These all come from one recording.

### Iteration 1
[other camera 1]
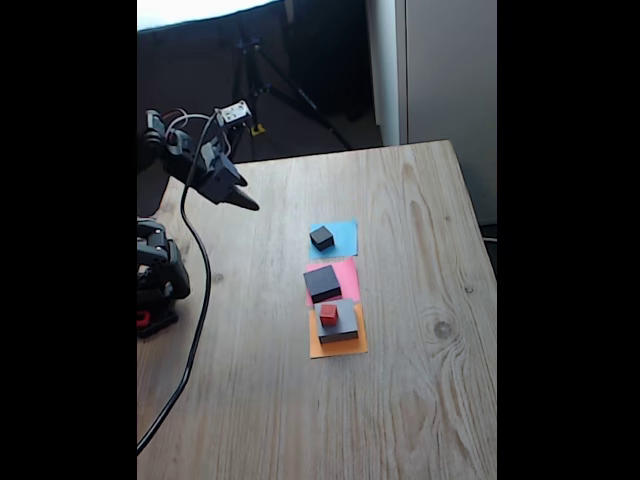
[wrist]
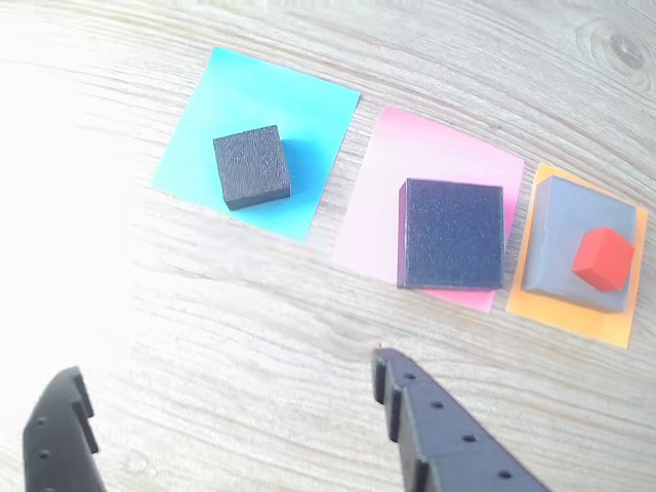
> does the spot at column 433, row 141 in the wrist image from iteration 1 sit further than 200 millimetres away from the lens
yep

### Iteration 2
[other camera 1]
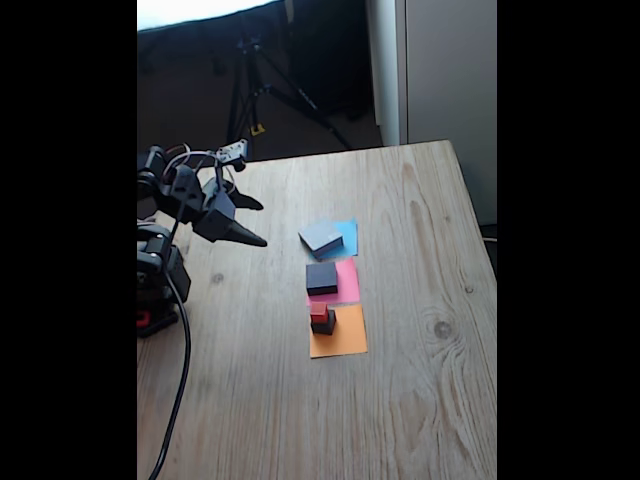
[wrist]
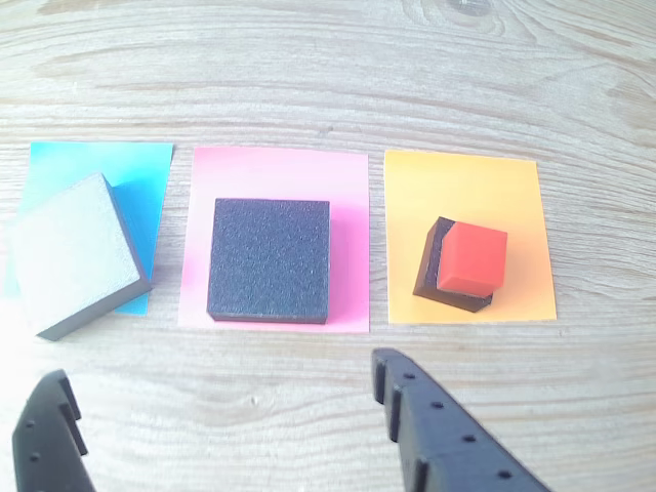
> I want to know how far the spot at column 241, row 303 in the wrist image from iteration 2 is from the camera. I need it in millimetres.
267 millimetres
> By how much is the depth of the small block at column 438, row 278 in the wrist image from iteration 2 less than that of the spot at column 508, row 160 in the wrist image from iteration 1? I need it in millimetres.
45 millimetres
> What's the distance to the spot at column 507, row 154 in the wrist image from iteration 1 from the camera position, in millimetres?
328 millimetres
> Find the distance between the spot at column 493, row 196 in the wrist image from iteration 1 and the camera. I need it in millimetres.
292 millimetres
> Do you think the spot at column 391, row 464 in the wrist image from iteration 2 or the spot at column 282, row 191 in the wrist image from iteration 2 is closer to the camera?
the spot at column 391, row 464 in the wrist image from iteration 2
